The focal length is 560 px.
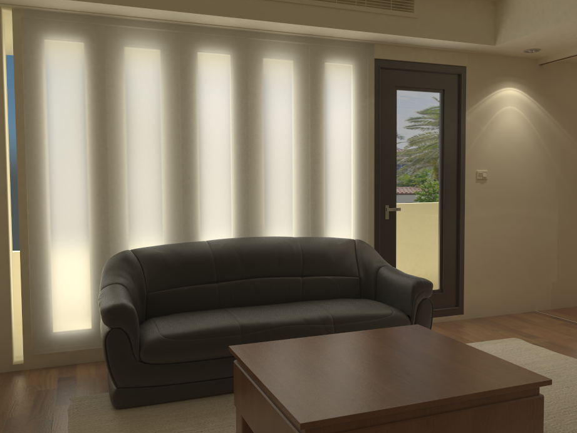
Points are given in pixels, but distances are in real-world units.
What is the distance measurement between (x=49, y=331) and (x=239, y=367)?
1966mm

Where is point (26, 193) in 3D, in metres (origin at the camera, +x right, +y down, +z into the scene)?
(-1.89, -0.17, 4.04)

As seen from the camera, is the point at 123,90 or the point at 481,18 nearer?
the point at 123,90

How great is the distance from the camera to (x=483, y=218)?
5477 millimetres

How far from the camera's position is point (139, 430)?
307 cm

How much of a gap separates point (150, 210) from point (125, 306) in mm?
1171

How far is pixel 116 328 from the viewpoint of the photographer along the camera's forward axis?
10.9 ft

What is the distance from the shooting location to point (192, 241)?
446 cm

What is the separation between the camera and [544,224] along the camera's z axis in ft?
18.9

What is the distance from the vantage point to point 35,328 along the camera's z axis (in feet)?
13.4

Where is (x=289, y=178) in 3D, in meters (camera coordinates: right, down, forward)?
(0.01, -0.32, 4.72)

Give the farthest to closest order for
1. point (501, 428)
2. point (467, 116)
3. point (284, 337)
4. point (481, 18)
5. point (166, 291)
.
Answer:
point (467, 116), point (481, 18), point (166, 291), point (284, 337), point (501, 428)

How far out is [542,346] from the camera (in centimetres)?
452

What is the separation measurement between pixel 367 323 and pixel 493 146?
262cm

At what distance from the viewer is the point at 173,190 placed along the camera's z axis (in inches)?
173

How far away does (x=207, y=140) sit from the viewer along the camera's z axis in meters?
4.46

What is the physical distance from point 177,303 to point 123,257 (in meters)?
0.51

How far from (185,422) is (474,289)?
3.39 metres

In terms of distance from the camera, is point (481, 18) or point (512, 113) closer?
point (481, 18)

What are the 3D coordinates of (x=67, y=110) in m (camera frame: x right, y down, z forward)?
(-1.62, -0.77, 4.09)

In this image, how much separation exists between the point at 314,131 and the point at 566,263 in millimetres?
3214

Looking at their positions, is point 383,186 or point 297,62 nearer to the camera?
point 297,62

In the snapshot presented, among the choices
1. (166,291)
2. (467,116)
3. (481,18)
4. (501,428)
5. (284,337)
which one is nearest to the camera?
(501,428)
